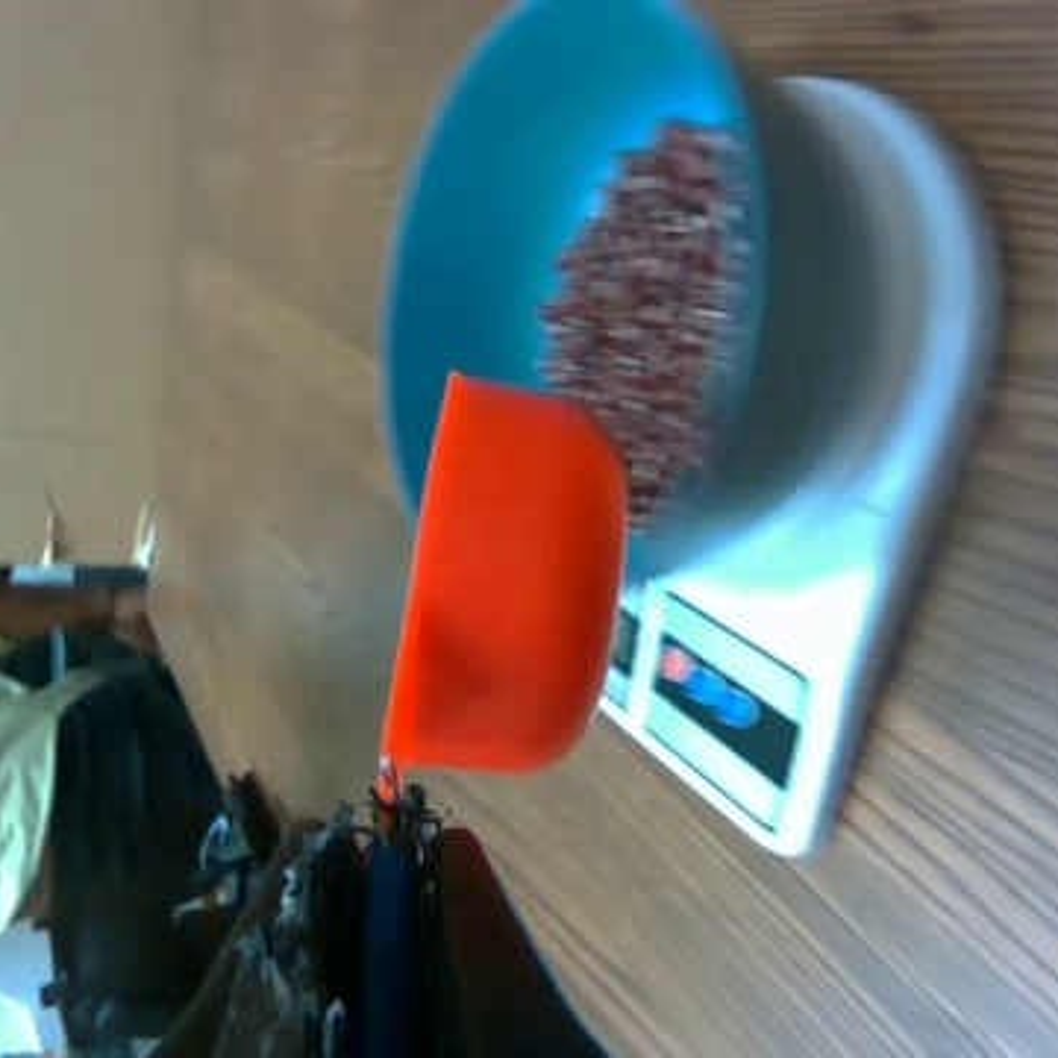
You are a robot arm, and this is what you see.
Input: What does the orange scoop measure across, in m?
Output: Approximately 0.031 metres.
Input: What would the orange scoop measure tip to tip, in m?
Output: I'd guess 0.058 metres.
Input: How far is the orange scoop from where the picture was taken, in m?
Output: The orange scoop sits about 0.136 metres away.
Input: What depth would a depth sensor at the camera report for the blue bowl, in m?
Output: 0.276 metres or so.
